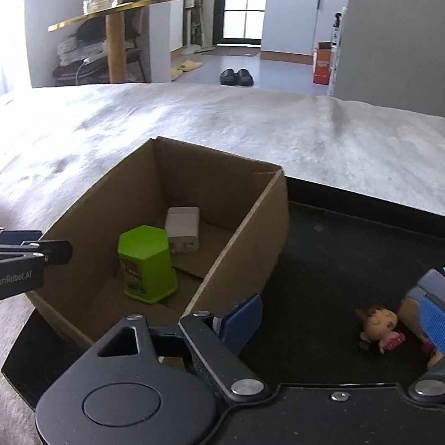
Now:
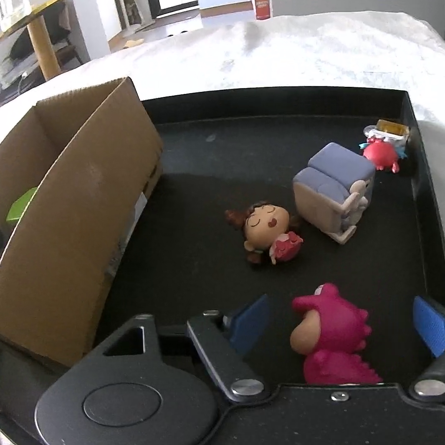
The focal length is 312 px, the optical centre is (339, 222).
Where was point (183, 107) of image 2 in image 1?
[294, 189]
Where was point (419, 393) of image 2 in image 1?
on the gripper
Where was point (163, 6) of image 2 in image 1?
[225, 35]
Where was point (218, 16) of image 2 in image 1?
[277, 62]
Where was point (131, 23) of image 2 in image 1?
[192, 42]
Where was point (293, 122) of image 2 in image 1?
[388, 232]
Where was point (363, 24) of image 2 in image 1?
[437, 134]
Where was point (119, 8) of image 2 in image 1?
[184, 24]
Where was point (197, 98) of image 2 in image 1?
[310, 187]
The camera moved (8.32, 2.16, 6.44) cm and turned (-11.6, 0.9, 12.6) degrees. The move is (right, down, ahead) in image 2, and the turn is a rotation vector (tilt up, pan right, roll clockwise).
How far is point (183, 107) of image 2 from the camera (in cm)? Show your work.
In image 1: (294, 189)
Lens distortion: too large to triangulate
Depth by eye ≈ 26.4 cm
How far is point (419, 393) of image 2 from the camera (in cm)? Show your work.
In image 1: it moves with the camera, so can't triangulate
Depth by eye ≈ 5.4 cm
